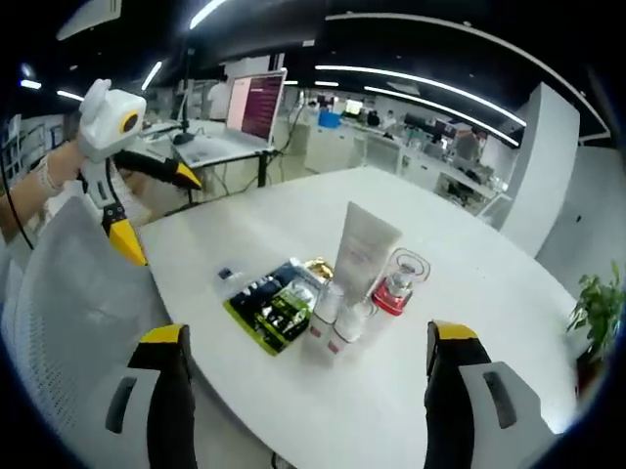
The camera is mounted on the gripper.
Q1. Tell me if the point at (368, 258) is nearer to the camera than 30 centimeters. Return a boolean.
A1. true

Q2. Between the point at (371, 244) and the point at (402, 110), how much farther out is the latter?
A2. approx. 409.5 centimeters

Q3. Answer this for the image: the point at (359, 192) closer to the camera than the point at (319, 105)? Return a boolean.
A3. true

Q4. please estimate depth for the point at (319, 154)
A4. approx. 290.4 centimeters

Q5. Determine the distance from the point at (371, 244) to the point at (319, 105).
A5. approx. 562.4 centimeters

